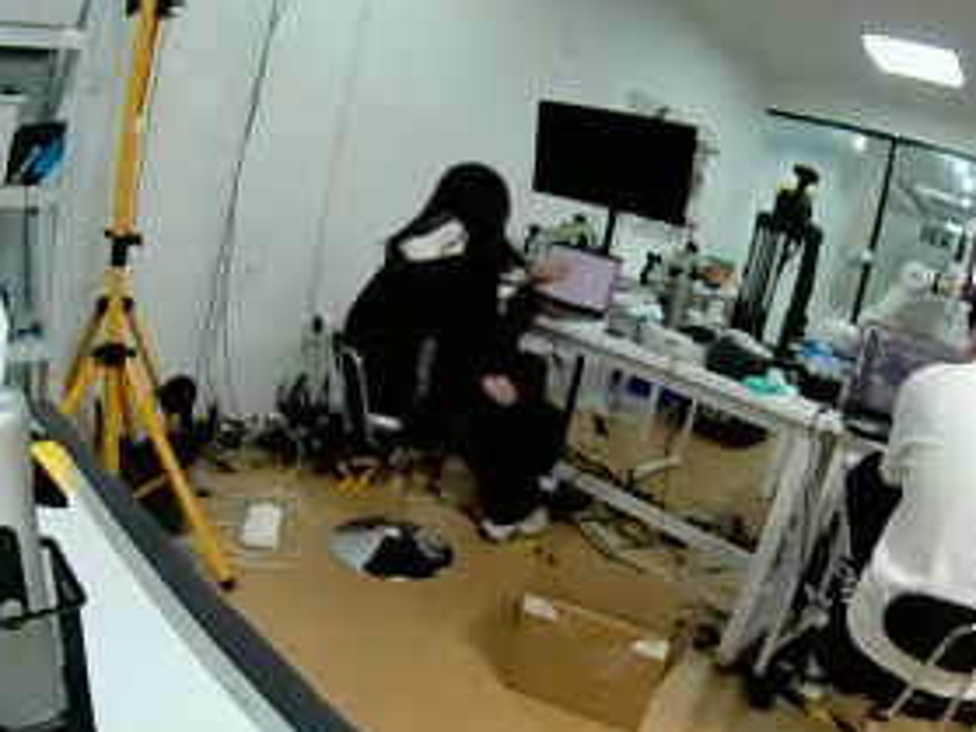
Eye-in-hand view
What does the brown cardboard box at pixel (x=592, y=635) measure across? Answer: About 35.5 centimeters.
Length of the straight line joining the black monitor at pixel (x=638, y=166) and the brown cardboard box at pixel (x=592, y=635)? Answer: About 161.1 centimeters.
